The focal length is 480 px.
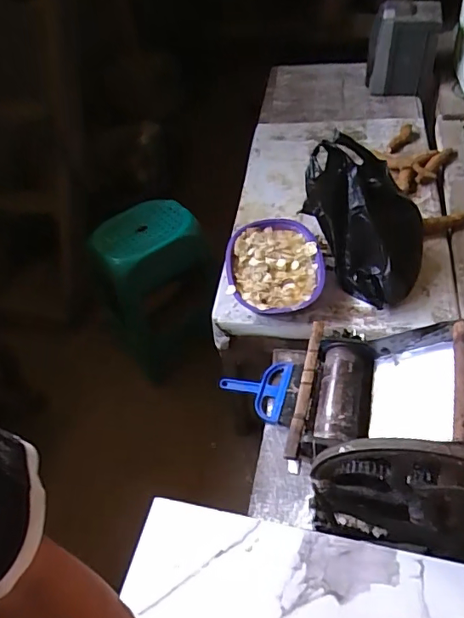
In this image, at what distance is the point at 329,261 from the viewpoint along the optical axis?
3.966 feet

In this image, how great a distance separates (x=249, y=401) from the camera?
1523 millimetres

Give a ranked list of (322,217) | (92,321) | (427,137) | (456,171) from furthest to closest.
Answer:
(92,321) → (427,137) → (456,171) → (322,217)

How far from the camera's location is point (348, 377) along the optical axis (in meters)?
0.68

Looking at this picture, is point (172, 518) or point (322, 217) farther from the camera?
point (322, 217)

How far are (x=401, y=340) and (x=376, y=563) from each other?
11.30 inches

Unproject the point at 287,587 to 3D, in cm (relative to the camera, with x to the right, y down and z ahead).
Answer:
(6.1, 30.4, 52.6)

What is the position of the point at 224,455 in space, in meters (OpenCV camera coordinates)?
(-0.023, 0.461, 1.518)

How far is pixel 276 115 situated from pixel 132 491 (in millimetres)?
1375

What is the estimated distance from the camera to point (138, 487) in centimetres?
158.7

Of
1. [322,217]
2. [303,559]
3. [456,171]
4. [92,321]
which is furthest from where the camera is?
[92,321]

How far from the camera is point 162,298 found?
170.5cm

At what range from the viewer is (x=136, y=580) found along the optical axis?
0.54m

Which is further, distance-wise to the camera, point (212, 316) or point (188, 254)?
point (188, 254)

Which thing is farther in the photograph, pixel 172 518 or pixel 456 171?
pixel 456 171

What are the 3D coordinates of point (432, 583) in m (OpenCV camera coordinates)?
(0.214, 0.293, 0.514)

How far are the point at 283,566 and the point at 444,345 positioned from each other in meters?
0.35

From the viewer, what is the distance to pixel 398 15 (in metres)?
1.68

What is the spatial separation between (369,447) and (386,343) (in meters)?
0.22

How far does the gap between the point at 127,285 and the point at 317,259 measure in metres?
0.86

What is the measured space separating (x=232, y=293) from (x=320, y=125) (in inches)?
35.09

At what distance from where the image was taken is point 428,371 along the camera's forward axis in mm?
698

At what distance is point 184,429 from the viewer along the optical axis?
1.60 m
